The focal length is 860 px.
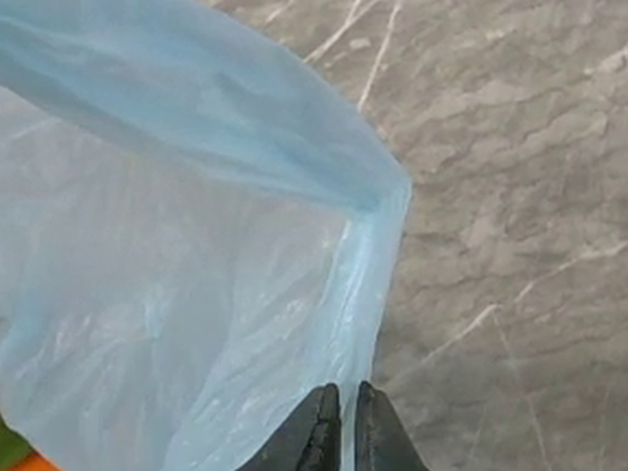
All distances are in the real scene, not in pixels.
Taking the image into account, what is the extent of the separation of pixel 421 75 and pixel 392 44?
0.072 ft

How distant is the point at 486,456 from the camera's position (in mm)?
267

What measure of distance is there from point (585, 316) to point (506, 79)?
9.9 centimetres

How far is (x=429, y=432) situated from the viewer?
0.279 metres

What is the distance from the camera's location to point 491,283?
29.1cm

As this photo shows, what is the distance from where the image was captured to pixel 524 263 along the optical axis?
28.8cm

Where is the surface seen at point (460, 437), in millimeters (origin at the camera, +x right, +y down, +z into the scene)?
(48, 66, 274)

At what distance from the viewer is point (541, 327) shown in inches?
10.89

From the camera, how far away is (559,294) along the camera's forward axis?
10.96 inches

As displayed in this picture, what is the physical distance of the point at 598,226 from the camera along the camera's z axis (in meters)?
0.282

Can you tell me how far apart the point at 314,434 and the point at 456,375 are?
0.533 ft

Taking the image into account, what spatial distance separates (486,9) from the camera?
0.340 meters

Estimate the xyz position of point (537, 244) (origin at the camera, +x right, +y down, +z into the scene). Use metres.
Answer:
(0.076, 0.003, 0.289)

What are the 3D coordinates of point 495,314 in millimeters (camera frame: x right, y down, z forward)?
(61, 27, 286)

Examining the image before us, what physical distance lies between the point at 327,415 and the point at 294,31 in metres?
0.271

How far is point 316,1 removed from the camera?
384mm

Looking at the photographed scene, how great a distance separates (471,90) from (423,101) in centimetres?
1.9
